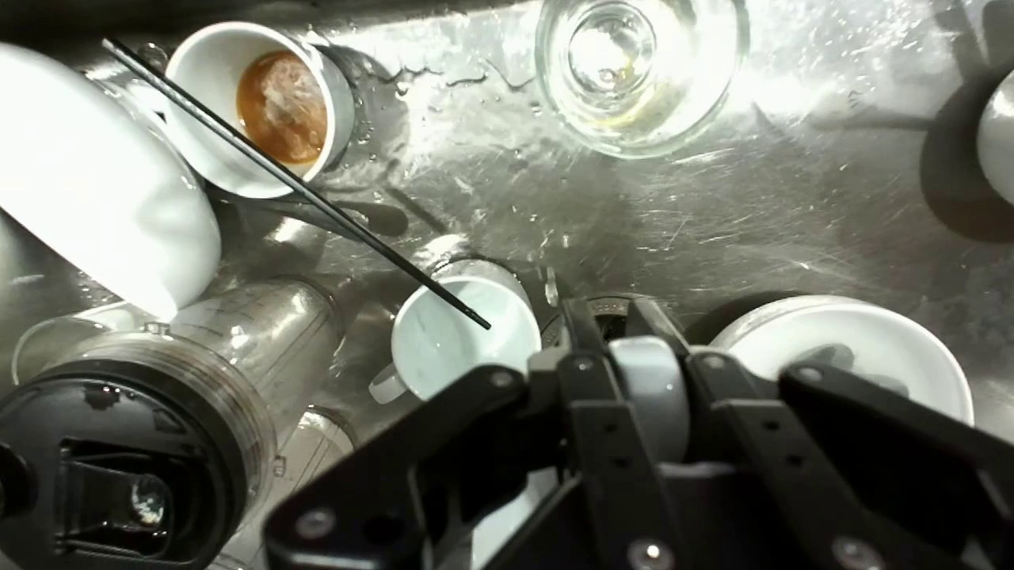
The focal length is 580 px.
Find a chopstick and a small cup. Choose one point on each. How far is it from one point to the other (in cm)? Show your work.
Chopstick: at (156, 80), depth ≈ 29.0 cm
Small cup: at (441, 345), depth ≈ 34.1 cm
Difference across the image ≈ 19.3 cm
Depth difference = 34.1 - 29.0 = 5.1 cm
Distance = √(difference across the image² + depth difference²) = √(19.3² + 5.1²) = 20.0 cm
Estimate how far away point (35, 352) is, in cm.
33.6
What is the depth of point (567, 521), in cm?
8.5
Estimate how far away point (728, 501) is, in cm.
9.0
